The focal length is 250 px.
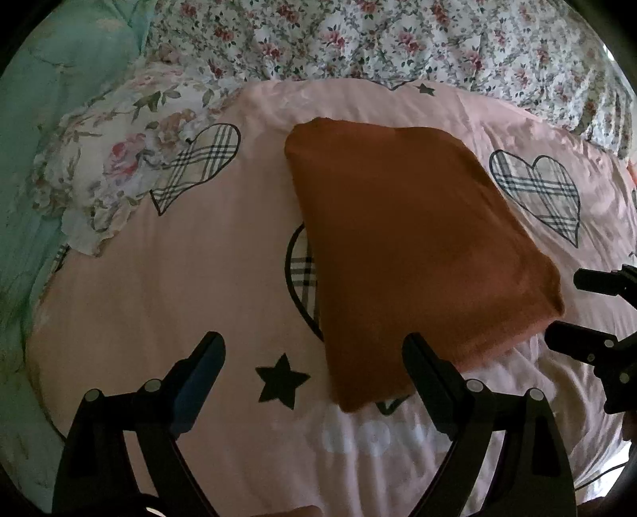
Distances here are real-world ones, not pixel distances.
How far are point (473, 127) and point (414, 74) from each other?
0.169m

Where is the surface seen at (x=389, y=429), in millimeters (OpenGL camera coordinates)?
(60, -128, -155)

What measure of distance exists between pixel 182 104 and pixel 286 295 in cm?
41.5

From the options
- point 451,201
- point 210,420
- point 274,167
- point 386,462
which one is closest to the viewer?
point 386,462

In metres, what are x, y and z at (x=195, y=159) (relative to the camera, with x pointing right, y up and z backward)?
(-0.191, 0.175, -0.339)

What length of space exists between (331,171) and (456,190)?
133mm

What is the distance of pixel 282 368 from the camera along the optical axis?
0.190m

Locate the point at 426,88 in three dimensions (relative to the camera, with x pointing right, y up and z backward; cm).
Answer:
(21.7, 33.9, -33.8)

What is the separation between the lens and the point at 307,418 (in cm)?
16.7

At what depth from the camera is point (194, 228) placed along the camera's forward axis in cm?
27.2

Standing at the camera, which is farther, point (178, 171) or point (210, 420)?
point (178, 171)

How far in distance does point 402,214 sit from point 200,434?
268 mm

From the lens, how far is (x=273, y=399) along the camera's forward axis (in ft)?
0.581

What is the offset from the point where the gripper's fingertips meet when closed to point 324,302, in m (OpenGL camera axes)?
(0.009, 0.008, -0.054)

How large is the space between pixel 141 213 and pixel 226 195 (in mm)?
154

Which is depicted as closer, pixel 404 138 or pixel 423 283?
pixel 423 283

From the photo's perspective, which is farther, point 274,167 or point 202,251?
point 274,167

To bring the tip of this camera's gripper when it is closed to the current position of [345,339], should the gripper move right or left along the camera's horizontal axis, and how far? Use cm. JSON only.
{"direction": "right", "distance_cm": 2.3}

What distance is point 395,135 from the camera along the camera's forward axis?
267mm

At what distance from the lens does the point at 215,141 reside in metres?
0.342

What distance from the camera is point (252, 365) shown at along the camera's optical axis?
0.192 metres

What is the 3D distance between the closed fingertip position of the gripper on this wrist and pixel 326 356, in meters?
0.073

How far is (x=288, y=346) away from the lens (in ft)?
0.651

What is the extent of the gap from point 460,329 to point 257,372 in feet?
0.547

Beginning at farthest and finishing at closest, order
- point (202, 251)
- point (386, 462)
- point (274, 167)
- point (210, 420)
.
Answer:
point (274, 167) > point (202, 251) > point (210, 420) > point (386, 462)

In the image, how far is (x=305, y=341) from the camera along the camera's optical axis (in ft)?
0.654

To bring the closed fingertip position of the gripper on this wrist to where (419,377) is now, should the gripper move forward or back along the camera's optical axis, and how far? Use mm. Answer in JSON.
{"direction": "back", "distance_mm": 41}
